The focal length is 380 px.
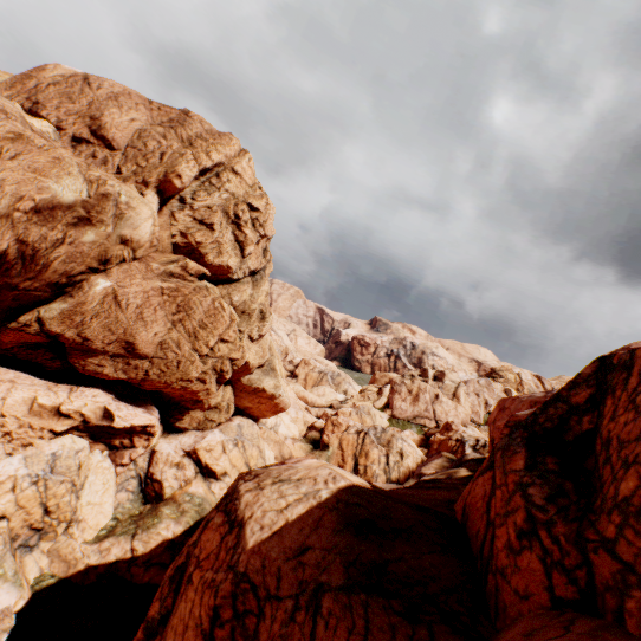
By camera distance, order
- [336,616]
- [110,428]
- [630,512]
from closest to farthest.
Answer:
1. [630,512]
2. [336,616]
3. [110,428]

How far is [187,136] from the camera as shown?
107 ft

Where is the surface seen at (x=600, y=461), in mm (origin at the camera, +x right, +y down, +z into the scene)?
(6656, 3367, 8552)

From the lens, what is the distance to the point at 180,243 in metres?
32.1

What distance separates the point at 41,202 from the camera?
766 inches

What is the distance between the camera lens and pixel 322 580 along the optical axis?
9996mm

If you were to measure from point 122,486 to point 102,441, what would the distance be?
4708 mm

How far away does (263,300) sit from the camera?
3665 cm

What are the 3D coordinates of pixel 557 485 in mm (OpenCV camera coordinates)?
(5983, 4165, 9113)

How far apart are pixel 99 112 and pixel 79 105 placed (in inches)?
56.4

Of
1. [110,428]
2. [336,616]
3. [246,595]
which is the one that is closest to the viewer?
[336,616]

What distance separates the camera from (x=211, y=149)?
32.6 metres

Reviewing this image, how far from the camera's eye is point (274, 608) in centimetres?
1021

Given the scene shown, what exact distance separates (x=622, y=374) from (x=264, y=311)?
1179 inches

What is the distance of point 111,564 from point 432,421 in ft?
136

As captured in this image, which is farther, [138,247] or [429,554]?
[138,247]

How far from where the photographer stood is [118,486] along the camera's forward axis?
30169 mm

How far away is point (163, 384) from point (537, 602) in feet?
85.6

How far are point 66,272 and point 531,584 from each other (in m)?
26.4

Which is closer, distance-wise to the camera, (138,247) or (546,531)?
(546,531)

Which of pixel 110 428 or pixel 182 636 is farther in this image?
pixel 110 428

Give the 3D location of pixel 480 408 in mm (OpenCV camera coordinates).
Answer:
(25634, 14112, 58673)

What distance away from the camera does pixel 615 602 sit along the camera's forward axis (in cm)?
605
